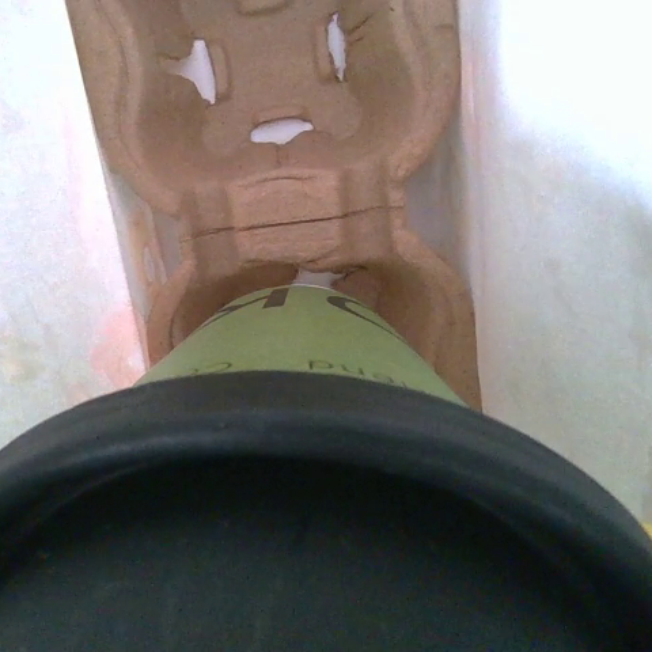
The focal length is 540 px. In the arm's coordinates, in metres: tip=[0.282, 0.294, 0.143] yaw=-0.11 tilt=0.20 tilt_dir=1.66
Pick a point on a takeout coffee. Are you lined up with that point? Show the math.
Takeout coffee: pixel (290, 347)
Spot straight below the gripper: (282, 332)
Gap right in the image ≈ 0.003 m
Gap up in the image ≈ 0.030 m, ignoring height (the point only appears below the landing spot because of the viewpoint)
Image right, in the arm's axes = (cos(yaw), sin(yaw)) = (cos(-0.11), sin(-0.11)) = (0.994, -0.110)
Image up, in the arm's axes = (-sin(yaw), cos(yaw)) = (0.110, 0.994)
Move = gap right · image right + gap up · image up = 0.003 · (0.994, -0.110) + 0.030 · (0.110, 0.994) = (0.006, 0.029) m
Target = tip + move = (0.282, 0.294) + (0.006, 0.029) = (0.288, 0.323) m
Length of the move = √(0.006² + 0.029²) = 0.030 m
Lined up (within 0.02 m)? 0.030 ≥ 0.02, so no
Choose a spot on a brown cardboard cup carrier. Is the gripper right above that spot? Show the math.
Brown cardboard cup carrier: pixel (269, 136)
Spot straight below the gripper: (282, 332)
Gap right in the image ≈ -0.004 m
Gap up in the image ≈ 0.075 m
Image right, in the arm's axes = (cos(yaw), sin(yaw)) = (cos(-0.11), sin(-0.11)) = (0.994, -0.110)
Image up, in the arm's axes = (-sin(yaw), cos(yaw)) = (0.110, 0.994)
Move = gap right · image right + gap up · image up = -0.004 · (0.994, -0.110) + 0.075 · (0.110, 0.994) = (0.004, 0.075) m
Target = tip + move = (0.282, 0.294) + (0.004, 0.075) = (0.286, 0.369) m
Length of the move = √(0.004² + 0.075²) = 0.075 m
Lined up (within 0.02 m)? 0.075 ≥ 0.02, so no
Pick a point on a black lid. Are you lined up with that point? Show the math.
Black lid: pixel (269, 516)
Spot straight below the gripper: (282, 332)
Gap right in the image ≈ 0.000 m
Gap up in the image ≈ 0.023 m, ignoring height (the point only appears below the landing spot because of the viewpoint)
Image right, in the arm's axes = (cos(yaw), sin(yaw)) = (cos(-0.11), sin(-0.11)) = (0.994, -0.110)
Image up, in the arm's axes = (-sin(yaw), cos(yaw)) = (0.110, 0.994)
Move = gap right · image right + gap up · image up = 0.000 · (0.994, -0.110) + 0.023 · (0.110, 0.994) = (0.003, 0.023) m
Target = tip + move = (0.282, 0.294) + (0.003, 0.023) = (0.285, 0.317) m
Length of the move = √(0.003² + 0.023²) = 0.023 m
Lined up (within 0.02 m)? 0.023 ≥ 0.02, so no
